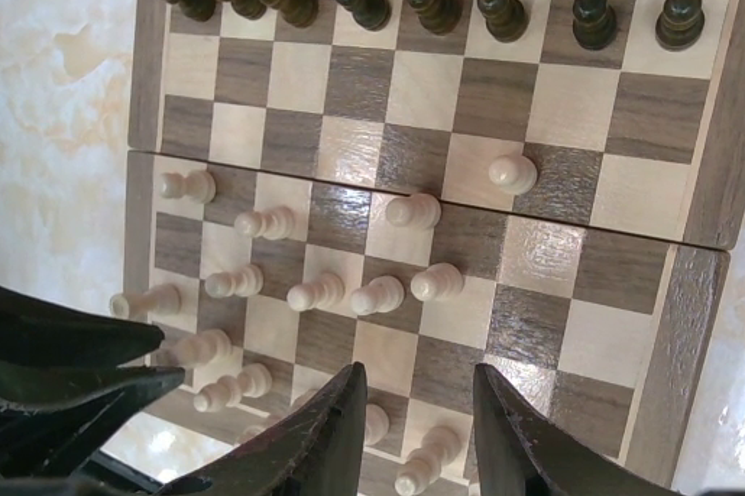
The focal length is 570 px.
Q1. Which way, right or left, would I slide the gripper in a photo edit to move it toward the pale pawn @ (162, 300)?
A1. left

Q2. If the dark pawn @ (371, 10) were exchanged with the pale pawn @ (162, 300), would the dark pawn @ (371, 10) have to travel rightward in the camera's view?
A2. no

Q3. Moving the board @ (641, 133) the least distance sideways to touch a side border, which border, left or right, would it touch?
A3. right

